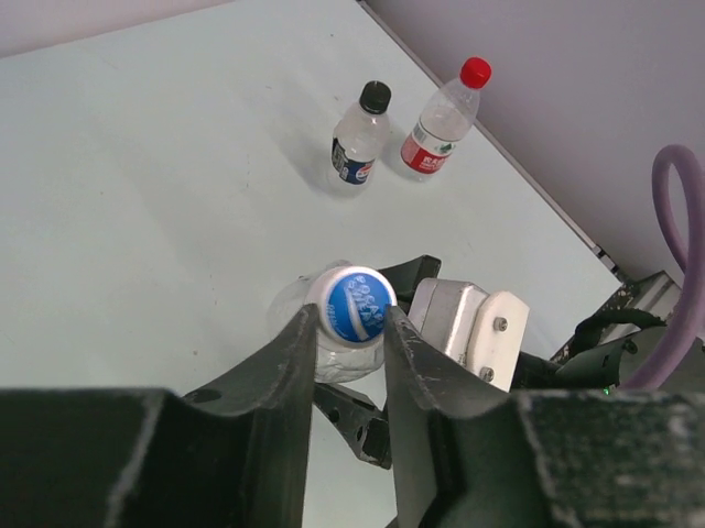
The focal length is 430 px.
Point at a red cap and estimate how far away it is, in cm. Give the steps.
Position in the image: (476, 72)
Edge pixels: (464, 84), (486, 62)
Size in pixels = √((486 - 464)² + (84 - 62)²) = 31 px
Physical size ≈ 3.2 cm
Depth = focal length · physical size / size in pixels = 430 · 3.2 / 31 = 44.4 cm
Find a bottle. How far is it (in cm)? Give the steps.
Position in the image: (446, 120)
Edge pixels: (412, 171), (485, 61)
Size in pixels = √((485 - 412)² + (171 - 61)²) = 132 px
Physical size ≈ 16.1 cm
Depth = focal length · physical size / size in pixels = 430 · 16.1 / 132 = 52.4 cm
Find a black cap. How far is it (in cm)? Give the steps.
Position in the image: (376, 96)
Edge pixels: (368, 112), (383, 83)
Size in pixels = √((383 - 368)² + (112 - 83)²) = 33 px
Physical size ≈ 3.3 cm
Depth = focal length · physical size / size in pixels = 430 · 3.3 / 33 = 43.0 cm
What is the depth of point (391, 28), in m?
0.788
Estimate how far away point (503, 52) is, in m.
0.654
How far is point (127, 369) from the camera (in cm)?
41.9
